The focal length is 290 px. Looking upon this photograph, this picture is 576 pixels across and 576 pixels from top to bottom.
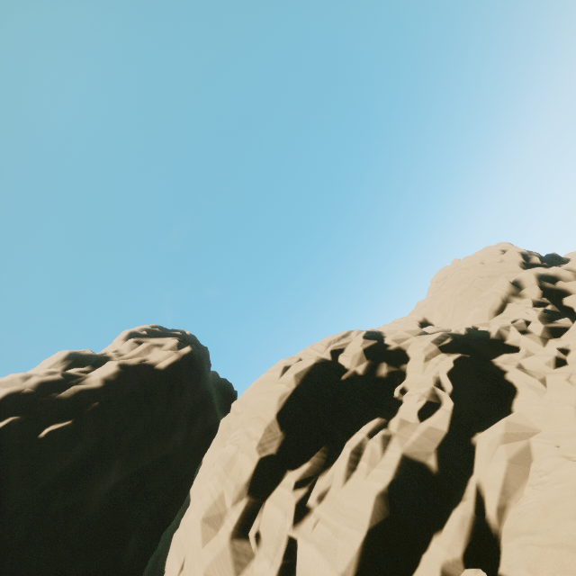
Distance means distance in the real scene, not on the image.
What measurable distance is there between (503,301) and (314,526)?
20.7 metres

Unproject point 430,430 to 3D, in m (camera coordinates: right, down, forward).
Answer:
(5.92, 5.92, 11.96)

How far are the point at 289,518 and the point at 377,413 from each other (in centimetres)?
601

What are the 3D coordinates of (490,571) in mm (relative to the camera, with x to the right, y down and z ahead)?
(5284, 7425, 7531)

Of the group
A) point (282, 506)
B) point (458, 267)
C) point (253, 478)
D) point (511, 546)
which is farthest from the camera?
point (458, 267)

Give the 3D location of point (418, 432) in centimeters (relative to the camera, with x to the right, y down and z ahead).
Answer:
(539, 595, 1186)

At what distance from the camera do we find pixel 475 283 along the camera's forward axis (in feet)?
96.4

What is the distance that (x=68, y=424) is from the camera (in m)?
20.7

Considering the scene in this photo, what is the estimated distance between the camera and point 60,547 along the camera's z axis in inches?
674

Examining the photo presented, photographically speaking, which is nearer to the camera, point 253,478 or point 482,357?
point 253,478

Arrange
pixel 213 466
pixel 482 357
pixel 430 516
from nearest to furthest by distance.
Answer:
pixel 430 516 < pixel 213 466 < pixel 482 357

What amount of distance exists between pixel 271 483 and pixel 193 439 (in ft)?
62.7

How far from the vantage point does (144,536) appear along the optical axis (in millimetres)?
19734

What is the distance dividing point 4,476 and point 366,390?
22.6 metres

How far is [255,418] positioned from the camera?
13211mm

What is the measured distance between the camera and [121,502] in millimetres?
20281

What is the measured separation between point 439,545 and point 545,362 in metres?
11.3

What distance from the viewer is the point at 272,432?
40.3 ft

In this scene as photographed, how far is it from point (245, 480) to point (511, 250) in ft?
119

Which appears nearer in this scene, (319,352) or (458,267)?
(319,352)

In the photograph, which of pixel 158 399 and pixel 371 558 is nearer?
pixel 371 558

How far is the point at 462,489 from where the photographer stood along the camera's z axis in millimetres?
9719

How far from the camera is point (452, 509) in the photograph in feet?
29.1
